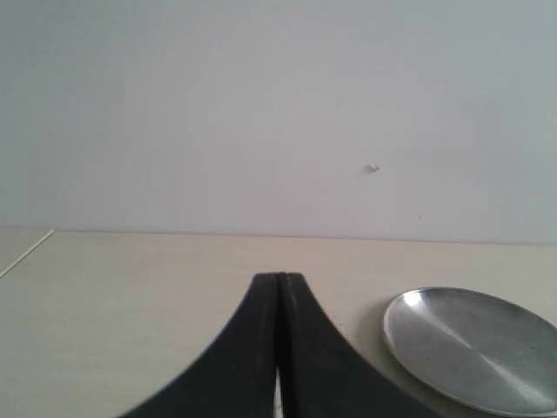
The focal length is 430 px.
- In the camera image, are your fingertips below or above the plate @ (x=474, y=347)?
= above
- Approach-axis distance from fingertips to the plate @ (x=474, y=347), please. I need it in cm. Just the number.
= 26.9
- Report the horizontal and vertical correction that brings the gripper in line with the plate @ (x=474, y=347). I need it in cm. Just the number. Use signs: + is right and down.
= (+20.7, +24.5)
